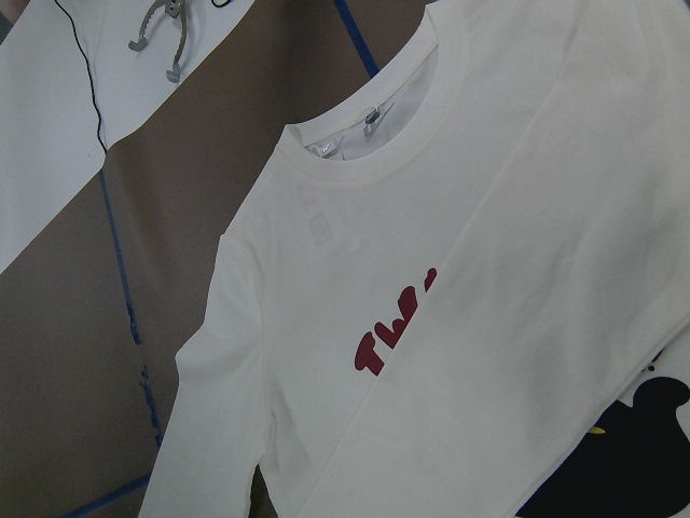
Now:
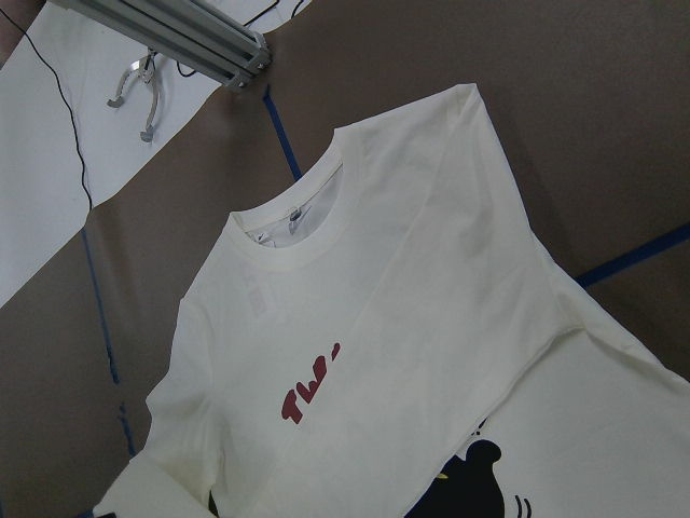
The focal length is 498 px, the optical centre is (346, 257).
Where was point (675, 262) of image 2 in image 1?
out of view
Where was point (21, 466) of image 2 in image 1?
[20, 450]
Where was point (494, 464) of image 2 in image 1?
[678, 409]
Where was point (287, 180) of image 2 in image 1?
[360, 79]
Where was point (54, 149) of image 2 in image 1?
[67, 104]
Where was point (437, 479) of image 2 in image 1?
[589, 435]
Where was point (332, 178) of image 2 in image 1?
[423, 66]
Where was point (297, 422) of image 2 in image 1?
[376, 373]
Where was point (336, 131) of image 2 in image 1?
[429, 7]
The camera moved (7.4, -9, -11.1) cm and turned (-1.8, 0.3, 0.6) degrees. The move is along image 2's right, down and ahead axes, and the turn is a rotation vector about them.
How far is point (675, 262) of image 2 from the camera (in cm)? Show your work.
In image 1: out of view, so can't triangulate
Depth by eye ≈ 34.9 cm
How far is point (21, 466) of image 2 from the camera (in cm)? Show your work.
In image 1: (20, 450)
Lens distortion: small
Without the rotation = (20, 450) rotated by (1.8, -0.3, -0.6) degrees = (22, 436)
Disparity in y = 436 - 466 = -30 px
Pixels from centre = 436 - 257 = 179 px
Depth = (focal length * move down - pixels from centre * move ahead) / disparity = (498 * (-9) - 179 * (-11.1)) / (-30) = (-4482 - (-1986.9)) / (-30) = -2495.1 / (-30) = 83.2 cm
